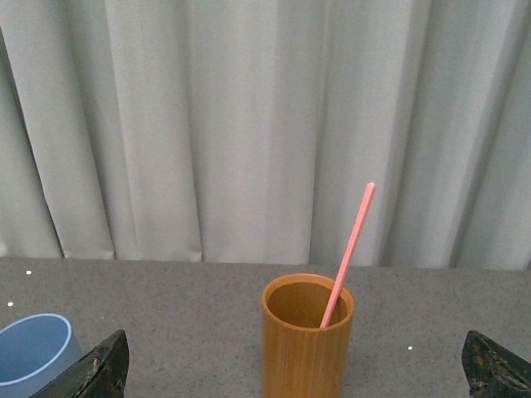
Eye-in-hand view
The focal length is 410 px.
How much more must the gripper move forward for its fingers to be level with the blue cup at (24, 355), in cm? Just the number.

20.1

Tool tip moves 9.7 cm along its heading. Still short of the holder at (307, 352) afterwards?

Yes

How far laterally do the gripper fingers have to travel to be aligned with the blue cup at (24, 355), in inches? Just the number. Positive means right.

-8.8

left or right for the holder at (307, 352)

right

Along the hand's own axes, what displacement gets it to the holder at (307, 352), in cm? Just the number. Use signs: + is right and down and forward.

(3.6, 17.7, 17.8)

